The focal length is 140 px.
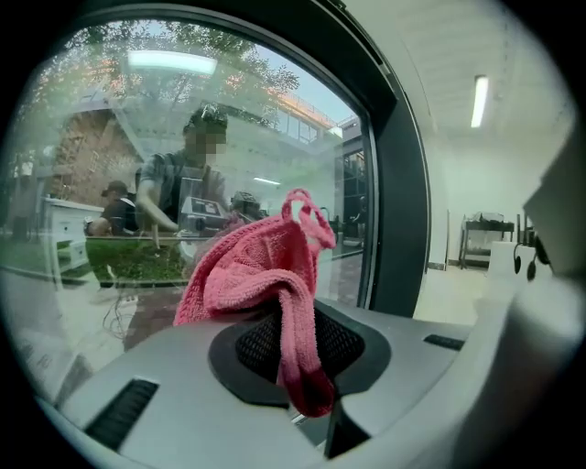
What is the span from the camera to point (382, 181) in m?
0.254

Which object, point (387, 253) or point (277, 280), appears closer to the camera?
point (277, 280)

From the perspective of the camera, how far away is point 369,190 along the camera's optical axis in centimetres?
27.2

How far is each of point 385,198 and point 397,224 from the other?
0.194 ft

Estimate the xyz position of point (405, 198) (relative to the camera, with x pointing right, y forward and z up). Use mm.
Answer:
(209, 218, 64)

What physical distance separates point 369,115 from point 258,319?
16.89 inches

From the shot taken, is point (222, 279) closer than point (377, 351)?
No

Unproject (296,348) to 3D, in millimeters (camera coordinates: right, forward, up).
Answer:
(1, 69, -71)

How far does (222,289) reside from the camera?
0.072m

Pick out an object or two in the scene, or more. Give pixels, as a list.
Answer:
- brick building (83, 157)
- pink knitted cloth (266, 276)

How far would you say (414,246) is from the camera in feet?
0.673

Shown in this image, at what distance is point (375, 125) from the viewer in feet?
0.822

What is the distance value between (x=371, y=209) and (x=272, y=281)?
27.2 cm

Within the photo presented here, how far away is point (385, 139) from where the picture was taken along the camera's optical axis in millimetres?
239

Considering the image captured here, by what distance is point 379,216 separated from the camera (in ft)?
0.857

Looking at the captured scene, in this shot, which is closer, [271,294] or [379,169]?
[271,294]

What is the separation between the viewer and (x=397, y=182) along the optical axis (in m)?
0.227

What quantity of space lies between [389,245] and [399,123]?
264 millimetres
